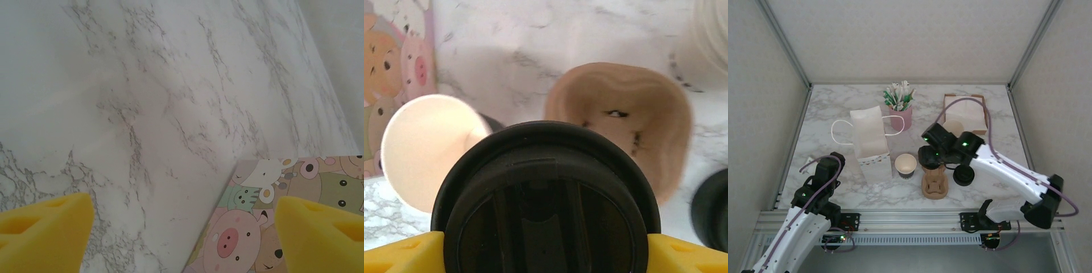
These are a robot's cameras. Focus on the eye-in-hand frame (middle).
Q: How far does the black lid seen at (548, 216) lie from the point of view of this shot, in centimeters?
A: approximately 8.9 cm
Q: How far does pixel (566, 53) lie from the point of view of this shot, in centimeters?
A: approximately 28.2 cm
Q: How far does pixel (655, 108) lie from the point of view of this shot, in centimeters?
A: approximately 20.9 cm
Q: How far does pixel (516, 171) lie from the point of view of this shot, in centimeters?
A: approximately 8.4 cm
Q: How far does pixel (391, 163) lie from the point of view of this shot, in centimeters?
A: approximately 20.3 cm
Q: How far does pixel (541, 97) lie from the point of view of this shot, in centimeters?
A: approximately 28.7 cm
